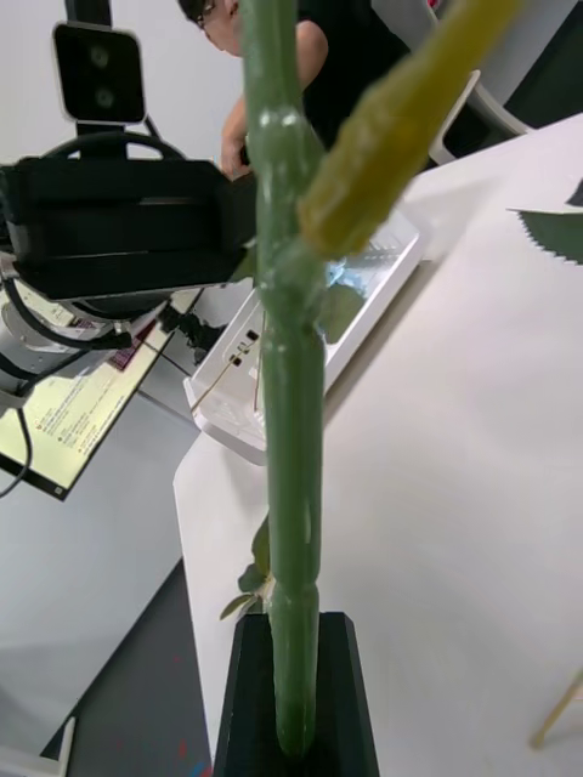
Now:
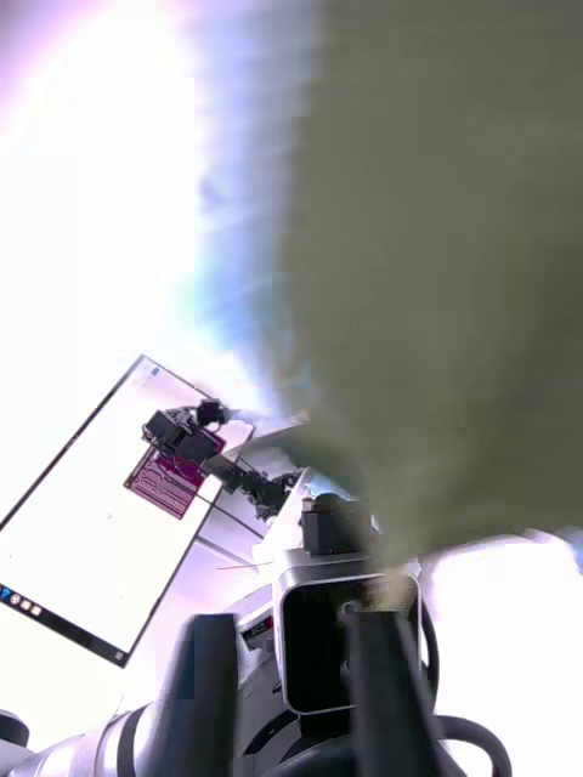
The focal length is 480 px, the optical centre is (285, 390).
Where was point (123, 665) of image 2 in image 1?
[62, 499]
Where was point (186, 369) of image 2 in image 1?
hidden
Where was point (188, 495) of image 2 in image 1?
[131, 349]
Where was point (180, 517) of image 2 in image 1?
[122, 369]
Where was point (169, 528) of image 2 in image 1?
[110, 379]
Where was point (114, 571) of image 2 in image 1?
[54, 414]
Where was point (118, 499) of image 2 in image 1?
hidden
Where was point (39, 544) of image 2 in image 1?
out of view
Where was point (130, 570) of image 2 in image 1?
[70, 414]
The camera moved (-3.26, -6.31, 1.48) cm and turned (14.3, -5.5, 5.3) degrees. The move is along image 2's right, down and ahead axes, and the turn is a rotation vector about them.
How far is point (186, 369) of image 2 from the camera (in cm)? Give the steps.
In image 1: hidden, so can't triangulate
Estimated depth ≈ 231.2 cm
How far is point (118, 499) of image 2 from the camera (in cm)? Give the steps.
In image 1: hidden, so can't triangulate
Estimated depth ≈ 191.1 cm
